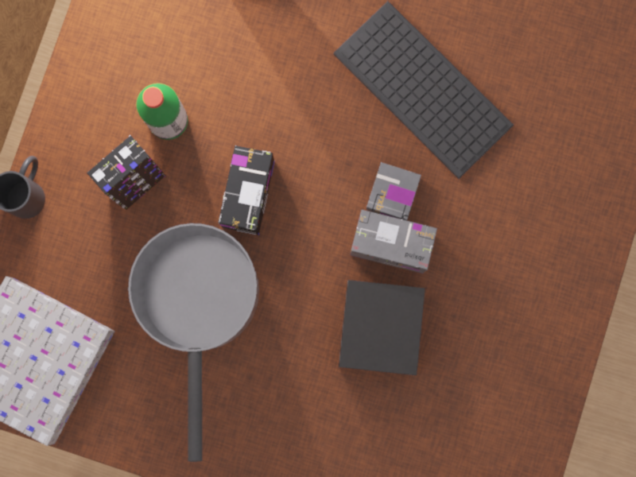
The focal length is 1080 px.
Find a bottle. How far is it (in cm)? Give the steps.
Position in the image: (162, 111)
Edge pixels: (146, 123), (179, 99)
Size in the image = √((179 − 146)² + (123 − 99)²) = 41 px
Physical size ≈ 6.4 cm
Distance from the camera = focal length × physical size / size in the image = 1080 × 6.4 / 41 = 168.6 cm
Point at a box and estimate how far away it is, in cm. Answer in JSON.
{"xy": [44, 359], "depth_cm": 173.1}
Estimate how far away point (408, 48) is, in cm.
182.3
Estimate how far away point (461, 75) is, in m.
1.82
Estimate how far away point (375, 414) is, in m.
1.77
